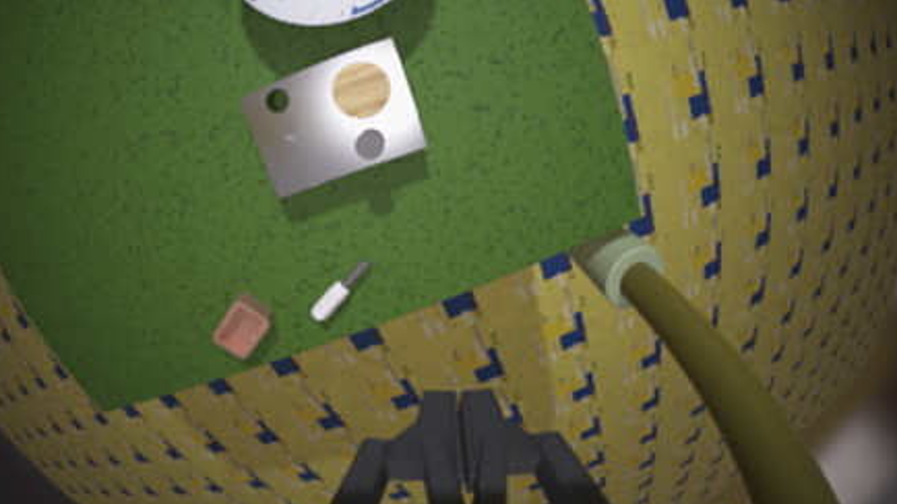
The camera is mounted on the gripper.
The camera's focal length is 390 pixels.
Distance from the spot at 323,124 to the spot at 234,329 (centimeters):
28.1
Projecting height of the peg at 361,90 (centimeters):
1.4
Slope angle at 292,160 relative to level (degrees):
0
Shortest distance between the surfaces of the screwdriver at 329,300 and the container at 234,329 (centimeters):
5.3
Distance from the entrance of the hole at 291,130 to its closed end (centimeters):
0.7
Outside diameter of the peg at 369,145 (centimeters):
2.6
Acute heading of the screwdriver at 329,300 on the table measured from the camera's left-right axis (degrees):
46
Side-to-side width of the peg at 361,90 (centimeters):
5.2
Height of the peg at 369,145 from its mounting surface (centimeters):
2.3
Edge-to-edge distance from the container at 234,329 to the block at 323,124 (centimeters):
13.8
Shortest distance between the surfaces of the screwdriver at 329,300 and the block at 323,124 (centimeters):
9.4
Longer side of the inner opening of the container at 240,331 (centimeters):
6.7
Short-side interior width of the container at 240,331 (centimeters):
3.6
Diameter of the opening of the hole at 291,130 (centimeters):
1.6
